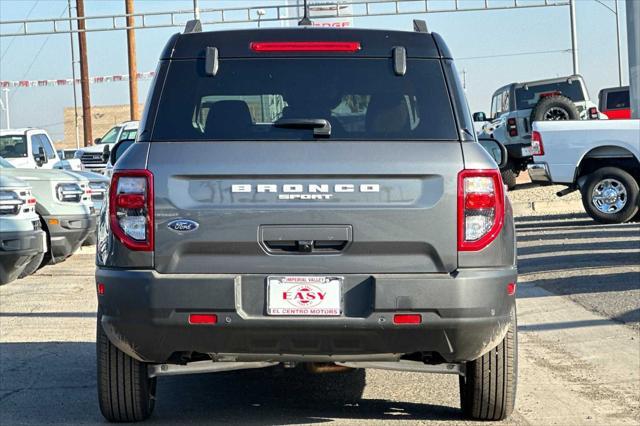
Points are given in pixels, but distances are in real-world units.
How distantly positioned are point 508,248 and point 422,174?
56 centimetres

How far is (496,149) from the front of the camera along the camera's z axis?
7055 millimetres

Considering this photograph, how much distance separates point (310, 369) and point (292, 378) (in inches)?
61.5

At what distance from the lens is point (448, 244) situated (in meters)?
5.13

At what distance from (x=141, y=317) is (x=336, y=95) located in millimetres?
1407

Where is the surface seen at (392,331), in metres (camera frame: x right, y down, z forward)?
(0.33, 0.54, 5.11)

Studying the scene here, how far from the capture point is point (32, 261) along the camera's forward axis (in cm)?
1218

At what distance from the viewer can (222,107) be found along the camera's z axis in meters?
5.39

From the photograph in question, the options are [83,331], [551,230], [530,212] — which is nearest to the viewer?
[83,331]

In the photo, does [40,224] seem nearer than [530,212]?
Yes

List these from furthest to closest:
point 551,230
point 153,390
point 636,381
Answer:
point 551,230
point 636,381
point 153,390

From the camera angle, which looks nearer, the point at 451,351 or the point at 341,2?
the point at 451,351

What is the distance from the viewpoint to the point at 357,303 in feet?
16.7

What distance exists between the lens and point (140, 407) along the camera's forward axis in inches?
231

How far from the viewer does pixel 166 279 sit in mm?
5098

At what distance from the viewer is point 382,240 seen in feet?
16.7

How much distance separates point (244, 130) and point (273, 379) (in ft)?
8.68

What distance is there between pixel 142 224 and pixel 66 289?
27.2 ft

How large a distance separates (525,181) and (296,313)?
23126 mm

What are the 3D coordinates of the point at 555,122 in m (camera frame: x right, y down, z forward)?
(3.92, -1.51, 18.61)

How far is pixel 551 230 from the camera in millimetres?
18578

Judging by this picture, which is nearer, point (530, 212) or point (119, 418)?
point (119, 418)

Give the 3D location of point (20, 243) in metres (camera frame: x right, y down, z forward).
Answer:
(-3.09, 0.31, 11.52)
